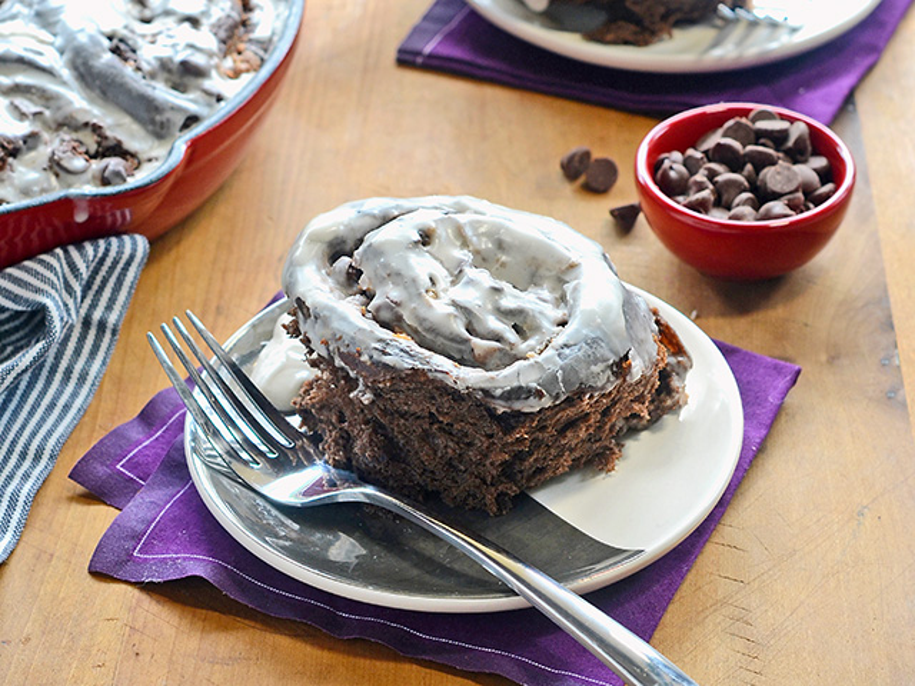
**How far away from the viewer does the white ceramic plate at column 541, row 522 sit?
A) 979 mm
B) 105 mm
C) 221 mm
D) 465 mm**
D

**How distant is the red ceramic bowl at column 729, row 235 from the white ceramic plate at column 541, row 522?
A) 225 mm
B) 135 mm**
B

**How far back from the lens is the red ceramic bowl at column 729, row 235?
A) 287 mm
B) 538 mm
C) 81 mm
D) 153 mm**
B

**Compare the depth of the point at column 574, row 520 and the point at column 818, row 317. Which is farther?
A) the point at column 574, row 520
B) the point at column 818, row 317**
B

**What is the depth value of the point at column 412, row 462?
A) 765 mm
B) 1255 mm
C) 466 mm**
C

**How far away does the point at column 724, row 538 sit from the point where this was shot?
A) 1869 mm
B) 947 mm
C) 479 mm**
C

